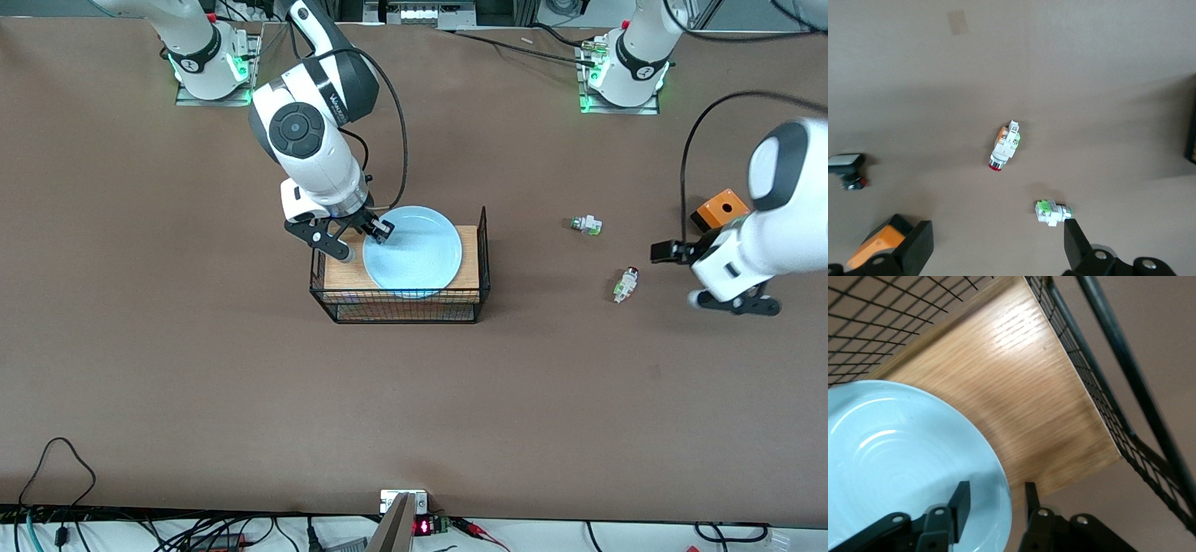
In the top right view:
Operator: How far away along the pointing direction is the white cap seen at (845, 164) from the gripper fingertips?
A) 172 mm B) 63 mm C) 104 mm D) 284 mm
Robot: A)
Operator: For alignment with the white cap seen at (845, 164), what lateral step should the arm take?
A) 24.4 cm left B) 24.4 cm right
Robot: A)
